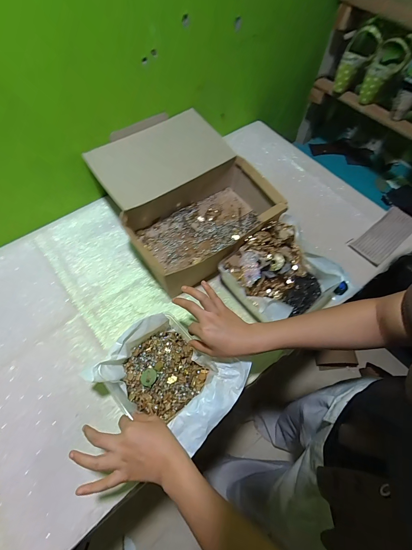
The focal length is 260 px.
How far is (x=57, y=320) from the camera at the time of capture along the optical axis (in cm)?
54.4

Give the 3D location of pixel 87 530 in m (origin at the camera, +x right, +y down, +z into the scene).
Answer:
(-0.181, 0.391, 0.389)

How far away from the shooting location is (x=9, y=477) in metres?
0.423

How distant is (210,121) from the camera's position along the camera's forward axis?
1.274 metres

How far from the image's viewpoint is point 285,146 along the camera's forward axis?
0.796 m

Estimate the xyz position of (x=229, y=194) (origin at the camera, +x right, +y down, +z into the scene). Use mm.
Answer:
(63, -221, 725)

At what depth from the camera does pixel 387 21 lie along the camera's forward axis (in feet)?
2.126

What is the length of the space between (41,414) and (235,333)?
391 millimetres

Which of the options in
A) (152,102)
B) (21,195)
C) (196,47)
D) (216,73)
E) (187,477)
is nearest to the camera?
(187,477)

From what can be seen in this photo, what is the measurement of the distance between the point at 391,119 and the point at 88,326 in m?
0.915

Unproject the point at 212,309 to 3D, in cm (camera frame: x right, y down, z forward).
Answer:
(1.0, 5.6, 42.2)

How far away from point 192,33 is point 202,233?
1.942ft

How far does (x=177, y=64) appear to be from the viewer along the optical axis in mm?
907

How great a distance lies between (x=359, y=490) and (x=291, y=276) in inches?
15.64

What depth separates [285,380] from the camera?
1165 millimetres

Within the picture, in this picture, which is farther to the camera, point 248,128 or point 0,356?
point 248,128

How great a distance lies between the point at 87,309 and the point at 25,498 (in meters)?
0.324

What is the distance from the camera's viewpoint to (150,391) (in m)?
0.447

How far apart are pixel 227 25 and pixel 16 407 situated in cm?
97.4

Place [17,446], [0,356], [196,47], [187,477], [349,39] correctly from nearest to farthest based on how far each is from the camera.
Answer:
1. [187,477]
2. [17,446]
3. [0,356]
4. [349,39]
5. [196,47]

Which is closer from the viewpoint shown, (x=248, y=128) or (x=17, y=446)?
(x=17, y=446)

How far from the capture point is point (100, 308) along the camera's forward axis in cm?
56.6

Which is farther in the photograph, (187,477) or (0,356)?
(0,356)
